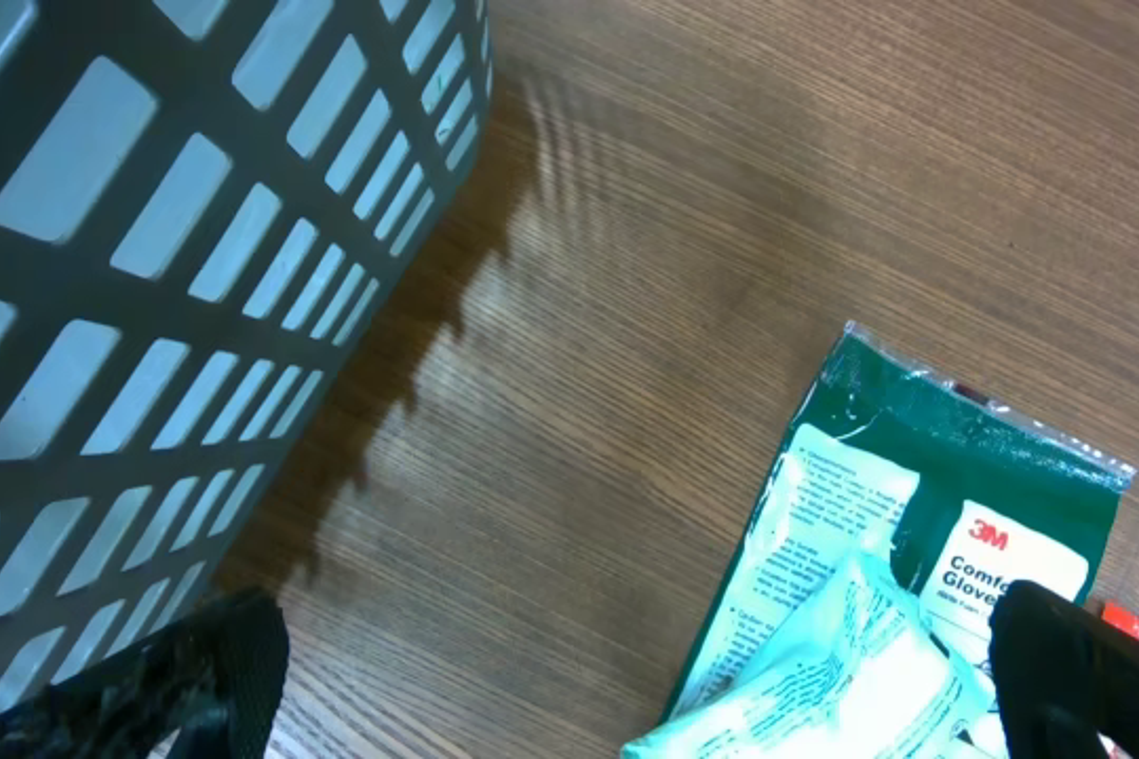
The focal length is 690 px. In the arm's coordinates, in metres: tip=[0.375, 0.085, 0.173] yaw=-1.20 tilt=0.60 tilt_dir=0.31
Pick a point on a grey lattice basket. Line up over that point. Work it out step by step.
Grey lattice basket: pixel (222, 146)
Spot straight below the gripper: (624, 527)
Gap right in the image ~ -0.073 m
Gap up in the image ~ 0.077 m
Image right, in the arm's axes = (cos(yaw), sin(yaw)) = (cos(-1.20), sin(-1.20)) = (0.362, -0.932)
Image up, in the arm's axes = (-sin(yaw), cos(yaw)) = (0.932, 0.362)
Move = gap right * image right + gap up * image up = -0.073 * (0.362, -0.932) + 0.077 * (0.932, 0.362) = (0.045, 0.096) m
Goal = tip + move = (0.375, 0.085) + (0.045, 0.096) = (0.420, 0.181) m
Length of the move = sqrt(0.045**2 + 0.096**2) = 0.106 m
Lined up already (within 0.02 m)? 0.106 >= 0.02, so no
